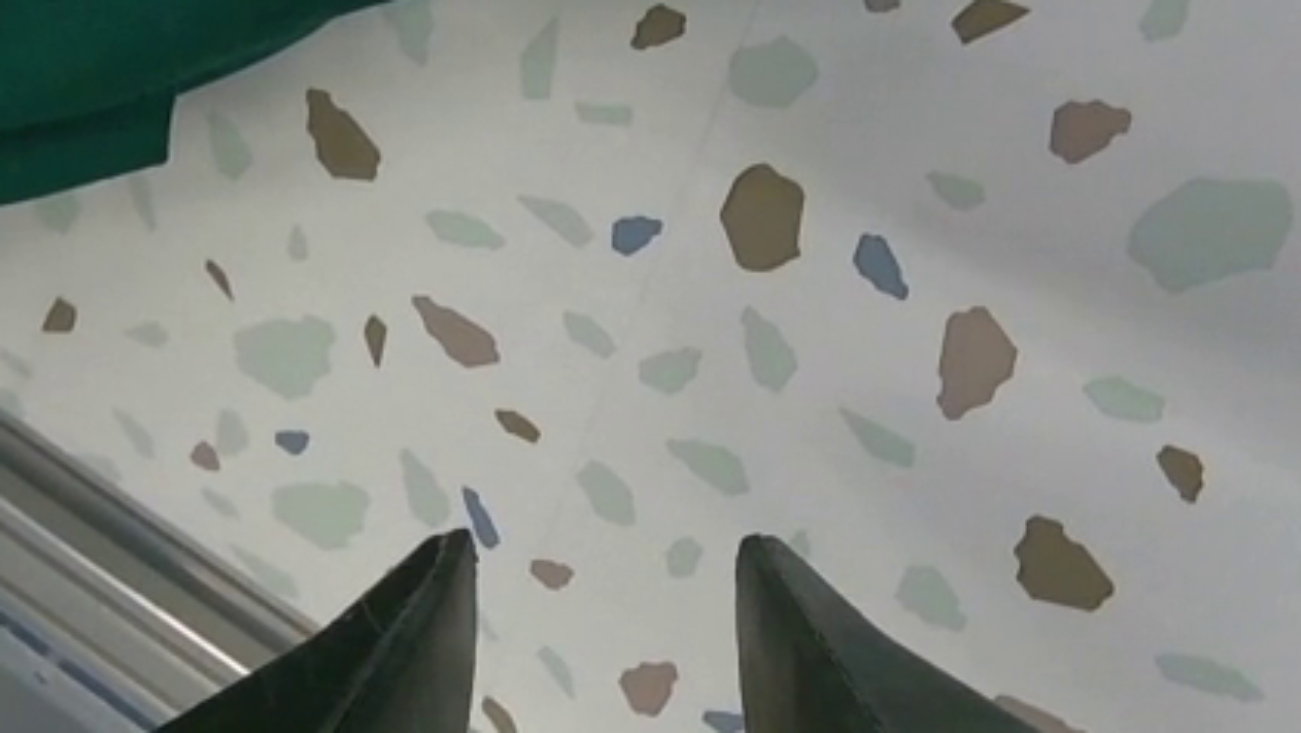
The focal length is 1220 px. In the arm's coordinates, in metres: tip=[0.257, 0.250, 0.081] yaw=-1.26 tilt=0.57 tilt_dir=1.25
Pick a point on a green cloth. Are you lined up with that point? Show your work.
Green cloth: at (4, 1)
Spot straight below the gripper: (808, 320)
Gap right in the image ≈ -0.110 m
Gap up in the image ≈ 0.052 m
Image right, in the arm's axes = (cos(yaw), sin(yaw)) = (cos(-1.26), sin(-1.26)) = (0.306, -0.952)
Image up, in the arm's axes = (-sin(yaw), cos(yaw)) = (0.952, 0.306)
Move = gap right × image right + gap up × image up = -0.110 × (0.306, -0.952) + 0.052 × (0.952, 0.306) = (0.016, 0.121) m
Goal = tip + move = (0.257, 0.250) + (0.016, 0.121) = (0.273, 0.371) m
Distance to move = √(0.016² + 0.121²) = 0.122 m
Lined up (within 0.02 m)? 0.122 ≥ 0.02, so no
